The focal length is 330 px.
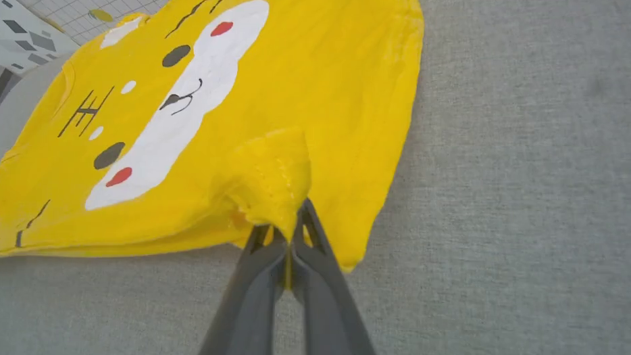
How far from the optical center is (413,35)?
19.5cm

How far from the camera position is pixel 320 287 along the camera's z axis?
73 millimetres

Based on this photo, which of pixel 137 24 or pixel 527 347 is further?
pixel 137 24

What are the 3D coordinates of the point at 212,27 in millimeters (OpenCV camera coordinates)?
(-95, -140, 297)

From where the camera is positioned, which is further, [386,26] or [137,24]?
[137,24]

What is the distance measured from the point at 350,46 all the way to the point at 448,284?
145 mm

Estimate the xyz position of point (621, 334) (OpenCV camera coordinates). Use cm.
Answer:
(10.8, 5.5, 12.6)

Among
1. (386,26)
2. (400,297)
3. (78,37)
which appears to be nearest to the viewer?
(400,297)

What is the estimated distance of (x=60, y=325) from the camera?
0.759 feet

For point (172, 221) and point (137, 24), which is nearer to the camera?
point (172, 221)

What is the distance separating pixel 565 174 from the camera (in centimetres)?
15.1

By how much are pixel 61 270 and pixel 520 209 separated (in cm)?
32.0

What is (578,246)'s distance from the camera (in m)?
0.140

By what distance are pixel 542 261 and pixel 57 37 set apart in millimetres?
1553

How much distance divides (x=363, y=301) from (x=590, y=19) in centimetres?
17.9

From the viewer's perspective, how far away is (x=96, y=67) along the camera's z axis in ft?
1.184

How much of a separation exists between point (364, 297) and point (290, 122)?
0.102 metres

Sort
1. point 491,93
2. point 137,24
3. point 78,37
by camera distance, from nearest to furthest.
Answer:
1. point 491,93
2. point 137,24
3. point 78,37

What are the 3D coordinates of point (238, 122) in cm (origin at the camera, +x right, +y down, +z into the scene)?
(-5.1, -3.6, 21.5)

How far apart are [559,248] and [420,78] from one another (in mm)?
106

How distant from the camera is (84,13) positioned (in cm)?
100.4

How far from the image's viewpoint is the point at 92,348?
0.212 m

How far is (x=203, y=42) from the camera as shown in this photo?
28.9cm
